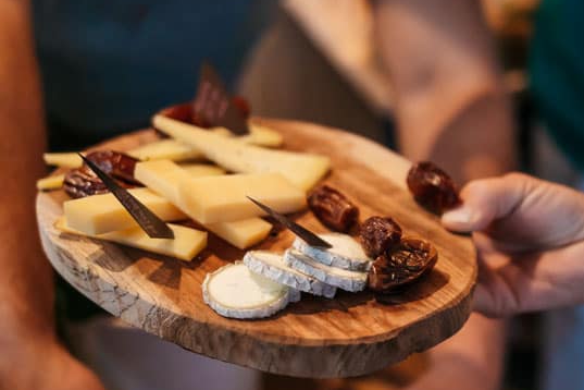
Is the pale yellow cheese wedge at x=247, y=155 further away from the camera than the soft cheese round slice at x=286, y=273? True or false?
True
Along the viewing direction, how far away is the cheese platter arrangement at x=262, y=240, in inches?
Around 26 in
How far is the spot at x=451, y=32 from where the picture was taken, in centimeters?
Around 104 cm
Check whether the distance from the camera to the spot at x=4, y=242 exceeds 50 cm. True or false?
True
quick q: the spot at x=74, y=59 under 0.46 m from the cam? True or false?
False
